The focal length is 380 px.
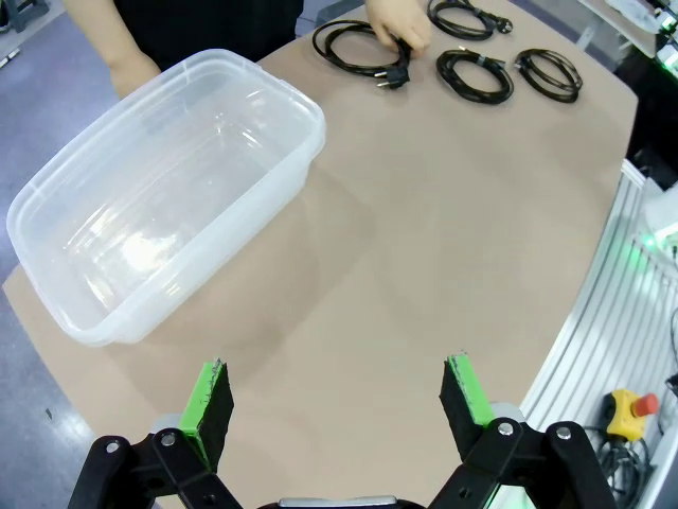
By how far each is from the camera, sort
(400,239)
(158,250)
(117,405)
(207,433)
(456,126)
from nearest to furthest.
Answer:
(207,433), (117,405), (158,250), (400,239), (456,126)

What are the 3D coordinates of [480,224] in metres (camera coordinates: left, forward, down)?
(-0.186, 0.480, -0.048)

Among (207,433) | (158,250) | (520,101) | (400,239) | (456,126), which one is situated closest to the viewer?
(207,433)

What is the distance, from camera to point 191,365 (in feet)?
1.240

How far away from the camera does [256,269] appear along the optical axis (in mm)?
426

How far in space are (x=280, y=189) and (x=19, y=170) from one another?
195.7 cm

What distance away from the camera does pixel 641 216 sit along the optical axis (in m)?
0.706

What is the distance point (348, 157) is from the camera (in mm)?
498

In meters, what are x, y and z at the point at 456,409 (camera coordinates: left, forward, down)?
(-0.039, 0.117, 0.049)

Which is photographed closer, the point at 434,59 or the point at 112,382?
the point at 112,382

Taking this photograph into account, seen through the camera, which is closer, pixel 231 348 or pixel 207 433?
pixel 207 433

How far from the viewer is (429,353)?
40.9 centimetres

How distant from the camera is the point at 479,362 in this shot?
41.0 cm

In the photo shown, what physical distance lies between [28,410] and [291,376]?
1.457m

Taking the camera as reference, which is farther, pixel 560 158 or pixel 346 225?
pixel 560 158

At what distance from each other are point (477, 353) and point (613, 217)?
1.913ft

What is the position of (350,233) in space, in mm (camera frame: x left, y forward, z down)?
(-13, 455, -32)

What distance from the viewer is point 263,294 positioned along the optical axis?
0.416 meters

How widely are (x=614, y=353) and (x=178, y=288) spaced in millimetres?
739

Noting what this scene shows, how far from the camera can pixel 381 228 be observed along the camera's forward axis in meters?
0.461

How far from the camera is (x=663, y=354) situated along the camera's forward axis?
59.6cm

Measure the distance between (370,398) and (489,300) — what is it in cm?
18.7

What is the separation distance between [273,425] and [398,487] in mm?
146
